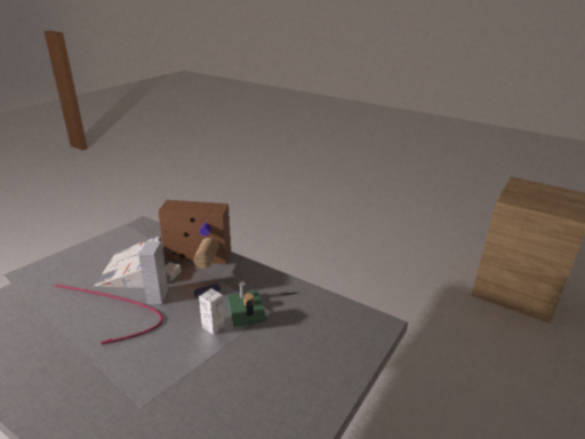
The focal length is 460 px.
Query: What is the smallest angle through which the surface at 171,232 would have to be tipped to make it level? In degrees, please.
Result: 90
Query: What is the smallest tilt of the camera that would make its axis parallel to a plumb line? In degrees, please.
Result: 61
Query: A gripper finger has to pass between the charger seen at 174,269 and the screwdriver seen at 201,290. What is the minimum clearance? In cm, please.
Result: 8
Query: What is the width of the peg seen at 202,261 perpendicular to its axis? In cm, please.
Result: 4
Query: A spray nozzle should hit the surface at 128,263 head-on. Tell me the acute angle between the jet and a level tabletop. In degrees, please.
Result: 67
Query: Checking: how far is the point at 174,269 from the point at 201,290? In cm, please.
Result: 11
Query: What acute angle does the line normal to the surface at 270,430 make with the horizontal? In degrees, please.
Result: 90
